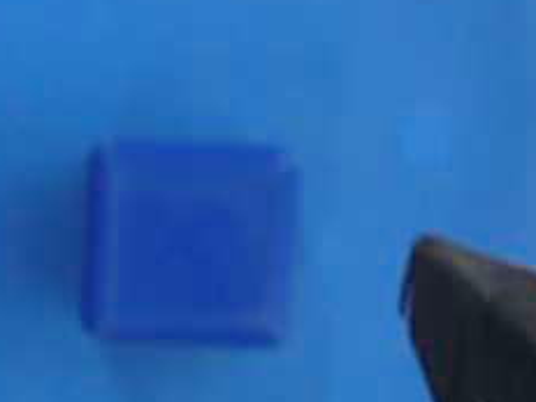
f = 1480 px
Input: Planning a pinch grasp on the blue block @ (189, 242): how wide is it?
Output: I'd put it at 3.9 centimetres.
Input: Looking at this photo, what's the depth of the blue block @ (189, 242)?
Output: It's roughly 26.8 centimetres from the lens.
